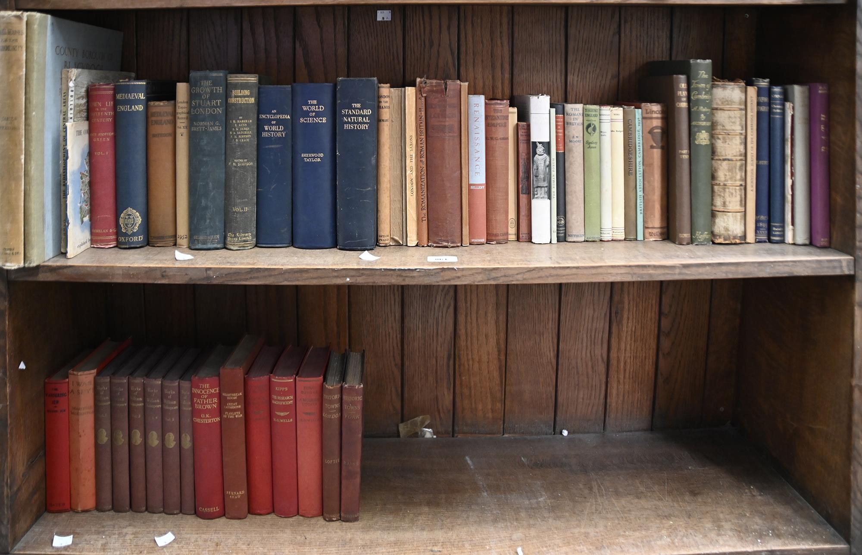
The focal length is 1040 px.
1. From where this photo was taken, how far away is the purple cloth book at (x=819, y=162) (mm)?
Estimated at 1311 millimeters.
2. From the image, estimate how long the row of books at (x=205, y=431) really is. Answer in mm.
My estimate is 403 millimeters.
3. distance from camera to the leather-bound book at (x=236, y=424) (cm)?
131.4 centimeters.
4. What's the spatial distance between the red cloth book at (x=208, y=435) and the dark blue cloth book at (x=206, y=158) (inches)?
roughly 13.8 inches
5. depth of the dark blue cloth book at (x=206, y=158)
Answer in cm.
127.7 centimeters from the camera.
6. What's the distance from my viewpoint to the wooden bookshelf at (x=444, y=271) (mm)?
Around 1225 millimeters.
